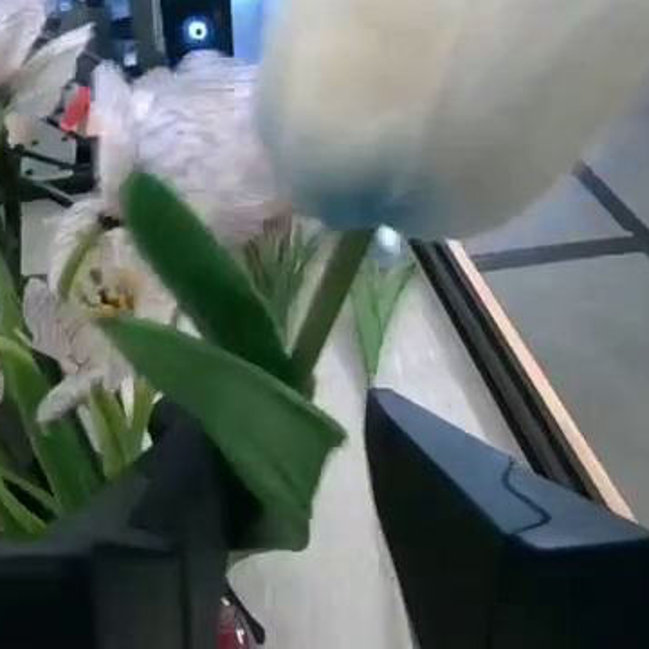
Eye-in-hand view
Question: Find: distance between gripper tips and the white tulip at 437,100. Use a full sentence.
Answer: The straight-line distance between the gripper tips and the white tulip at 437,100 is 6.2 cm.

